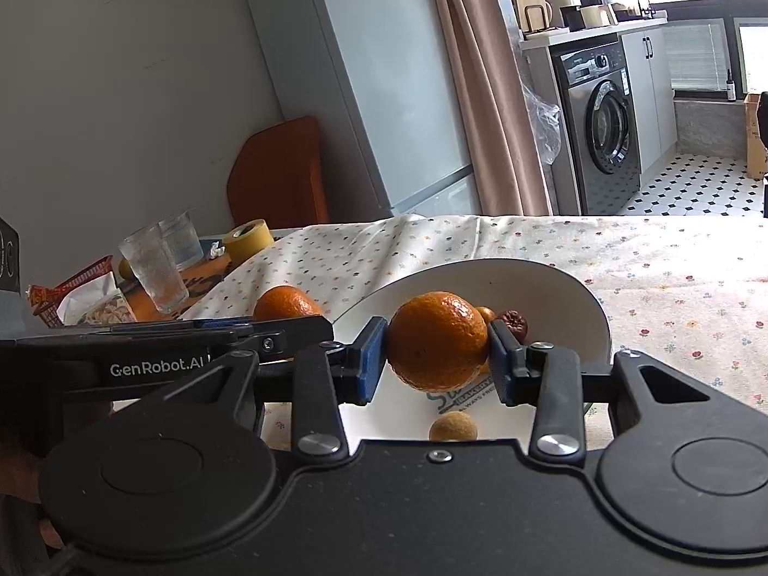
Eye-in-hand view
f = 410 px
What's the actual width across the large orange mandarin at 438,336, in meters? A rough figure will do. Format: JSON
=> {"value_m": 0.03}
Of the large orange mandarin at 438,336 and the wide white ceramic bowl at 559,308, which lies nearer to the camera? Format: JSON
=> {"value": "large orange mandarin"}
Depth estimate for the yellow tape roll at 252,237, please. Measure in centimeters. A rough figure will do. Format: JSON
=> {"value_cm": 58}
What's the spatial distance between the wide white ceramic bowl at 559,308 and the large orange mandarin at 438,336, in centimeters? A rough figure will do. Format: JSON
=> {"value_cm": 18}
